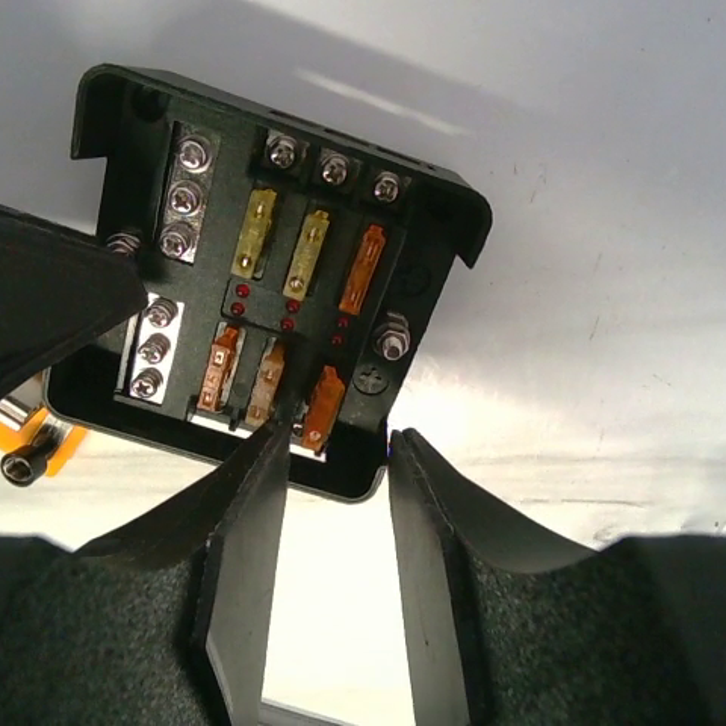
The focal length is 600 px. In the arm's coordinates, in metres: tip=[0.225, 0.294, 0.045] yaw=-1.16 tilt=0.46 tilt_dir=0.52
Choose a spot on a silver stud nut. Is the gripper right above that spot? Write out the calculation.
Silver stud nut: pixel (386, 185)
Going straight down, the gripper lands at: (328, 430)
Gap right in the picture ≈ 0.014 m
Gap up in the picture ≈ 0.060 m
Picture right, in the arm's axes = (cos(yaw), sin(yaw)) = (cos(-1.16), sin(-1.16)) = (0.399, -0.917)
Picture up, in the arm's axes = (-sin(yaw), cos(yaw)) = (0.917, 0.399)
Move = gap right × picture right + gap up × picture up = 0.014 × (0.399, -0.917) + 0.060 × (0.917, 0.399) = (0.061, 0.011) m
Goal = tip + move = (0.225, 0.294) + (0.061, 0.011) = (0.286, 0.305) m
Length of the move = √(0.061² + 0.011²) = 0.062 m
Lined up (within 0.02 m)? 0.062 ≥ 0.02, so no
